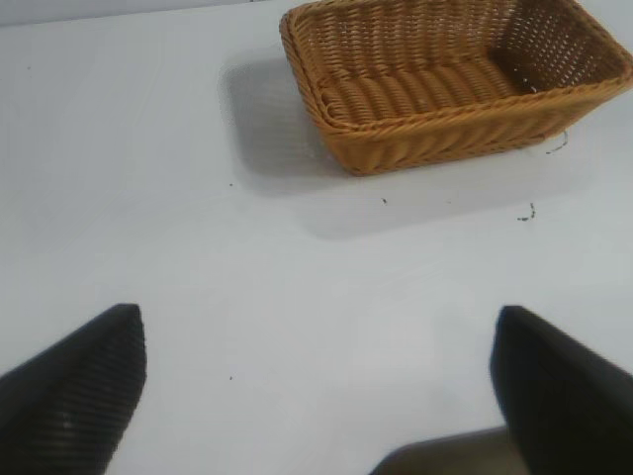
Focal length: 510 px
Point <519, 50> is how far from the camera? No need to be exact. 20 inches
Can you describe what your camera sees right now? I see a mostly bare white surface with a few small dark marks on it, and an empty brown wicker basket near the top right. Two dark, blurry shapes, probably my gripper's fingers, come in from the lower left and lower right.
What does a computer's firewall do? Filters network traffic to block unwanted connections
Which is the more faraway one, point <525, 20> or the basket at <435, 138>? Point <525, 20>
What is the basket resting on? The basket is resting on a white tabletop.
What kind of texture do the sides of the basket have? The sides have a woven, wicker-like texture.
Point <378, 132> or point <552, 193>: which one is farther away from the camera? Point <552, 193>
